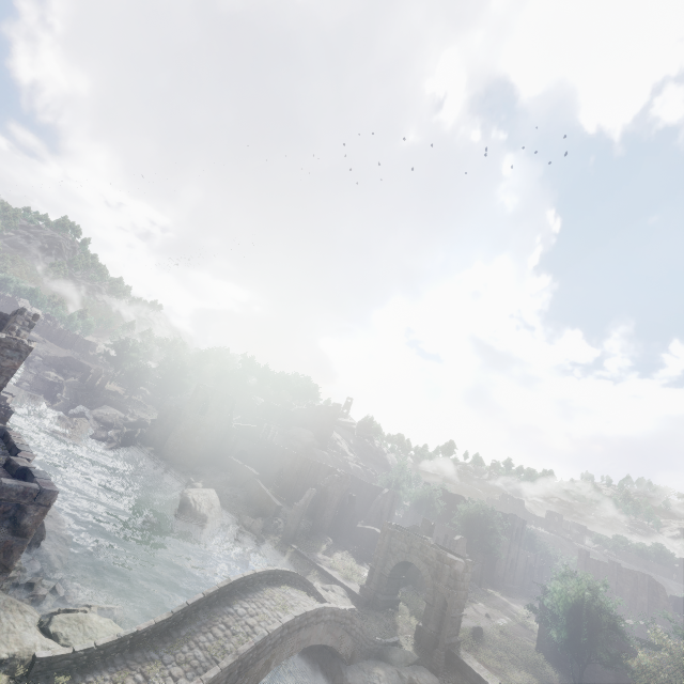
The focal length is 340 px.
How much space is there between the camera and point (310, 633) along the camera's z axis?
16312mm

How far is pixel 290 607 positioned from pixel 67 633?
364 inches

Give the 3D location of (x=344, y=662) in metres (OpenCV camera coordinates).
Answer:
(0.15, 17.83, 19.05)

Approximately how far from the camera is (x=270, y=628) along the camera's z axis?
14.6 m

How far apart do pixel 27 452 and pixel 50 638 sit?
10.6m

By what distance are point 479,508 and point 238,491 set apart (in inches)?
1815

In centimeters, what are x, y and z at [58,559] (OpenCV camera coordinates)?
(-1589, 1218, 1916)

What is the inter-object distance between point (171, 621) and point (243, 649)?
12.6ft

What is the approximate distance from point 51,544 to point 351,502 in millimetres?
31844

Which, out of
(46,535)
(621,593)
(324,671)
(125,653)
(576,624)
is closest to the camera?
(125,653)

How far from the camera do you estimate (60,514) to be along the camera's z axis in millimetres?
24016

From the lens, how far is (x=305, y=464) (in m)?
52.3

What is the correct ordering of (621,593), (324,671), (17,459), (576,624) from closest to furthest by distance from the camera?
(17,459)
(324,671)
(576,624)
(621,593)

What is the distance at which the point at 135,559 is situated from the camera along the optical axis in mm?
24656

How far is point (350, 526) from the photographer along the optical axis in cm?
4397

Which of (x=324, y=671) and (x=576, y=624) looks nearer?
(x=324, y=671)

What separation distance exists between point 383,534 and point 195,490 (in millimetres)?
19492

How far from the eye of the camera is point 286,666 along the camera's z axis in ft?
63.2

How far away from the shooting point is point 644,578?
53812mm

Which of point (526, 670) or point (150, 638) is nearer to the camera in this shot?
point (150, 638)

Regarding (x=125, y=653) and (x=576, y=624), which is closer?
(x=125, y=653)

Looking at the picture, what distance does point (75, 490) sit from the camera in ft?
102

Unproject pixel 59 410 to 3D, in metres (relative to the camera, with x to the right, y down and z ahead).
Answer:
(-46.52, 11.34, 56.28)
